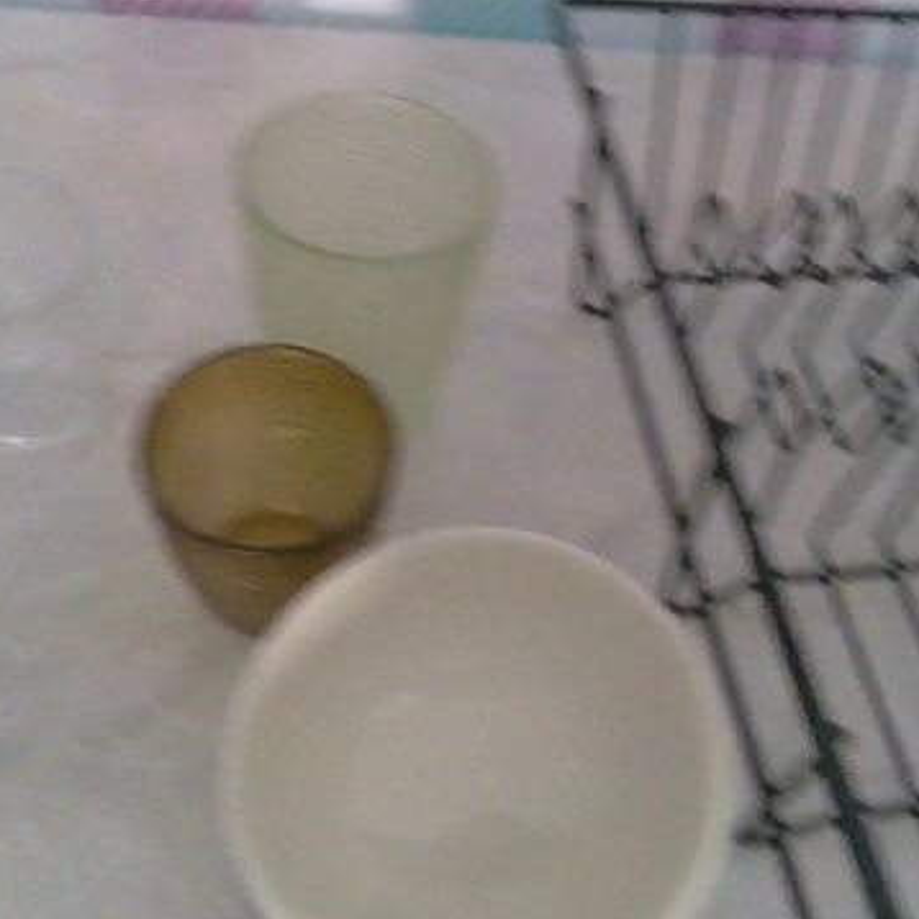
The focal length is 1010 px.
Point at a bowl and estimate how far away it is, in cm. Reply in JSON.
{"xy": [471, 773], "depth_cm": 29.3}
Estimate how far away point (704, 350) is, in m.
0.435
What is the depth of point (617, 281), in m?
0.454
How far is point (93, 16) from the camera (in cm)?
52.4
